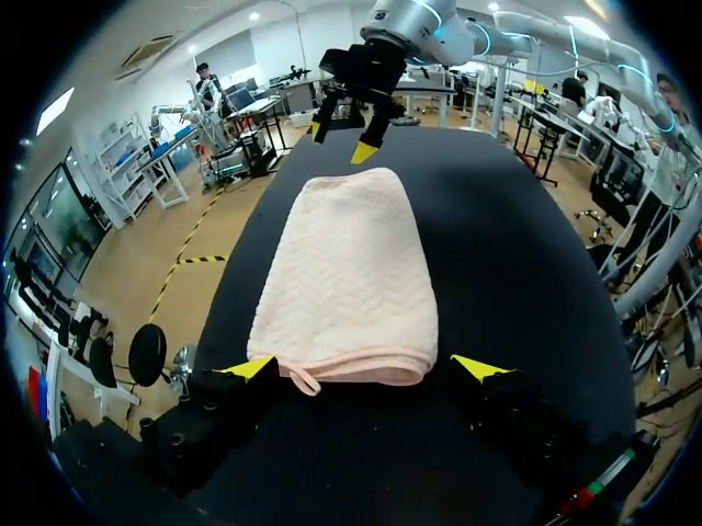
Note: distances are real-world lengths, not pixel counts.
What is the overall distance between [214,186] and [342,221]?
8.237ft

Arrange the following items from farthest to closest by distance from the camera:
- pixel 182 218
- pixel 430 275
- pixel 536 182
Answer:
1. pixel 182 218
2. pixel 536 182
3. pixel 430 275

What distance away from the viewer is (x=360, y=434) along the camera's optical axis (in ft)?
0.627

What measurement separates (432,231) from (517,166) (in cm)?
41.1

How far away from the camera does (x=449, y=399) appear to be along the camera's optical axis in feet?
0.667

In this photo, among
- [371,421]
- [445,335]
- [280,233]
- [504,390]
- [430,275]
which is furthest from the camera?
[280,233]

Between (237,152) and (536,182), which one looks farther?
(237,152)

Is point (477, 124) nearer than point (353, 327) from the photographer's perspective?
No

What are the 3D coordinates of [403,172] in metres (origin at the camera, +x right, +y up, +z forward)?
(0.091, 0.211, 0.460)

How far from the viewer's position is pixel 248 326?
0.273m

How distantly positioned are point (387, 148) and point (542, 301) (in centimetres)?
50.2

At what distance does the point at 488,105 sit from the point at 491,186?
12.512 ft

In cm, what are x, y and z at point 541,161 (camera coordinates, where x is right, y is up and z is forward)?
(201.0, 122.1, 178.1)

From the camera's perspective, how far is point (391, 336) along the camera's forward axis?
213 millimetres

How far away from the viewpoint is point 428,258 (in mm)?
316

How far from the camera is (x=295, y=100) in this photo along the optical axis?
2.614 meters

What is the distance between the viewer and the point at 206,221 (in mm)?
1705

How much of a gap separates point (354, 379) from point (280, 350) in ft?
0.288

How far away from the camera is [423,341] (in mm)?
203

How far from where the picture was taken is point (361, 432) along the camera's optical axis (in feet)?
0.631

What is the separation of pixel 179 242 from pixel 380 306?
7.017 ft

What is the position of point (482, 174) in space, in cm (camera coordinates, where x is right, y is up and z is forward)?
(27.9, 22.2, 44.8)

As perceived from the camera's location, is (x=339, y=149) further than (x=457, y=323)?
Yes
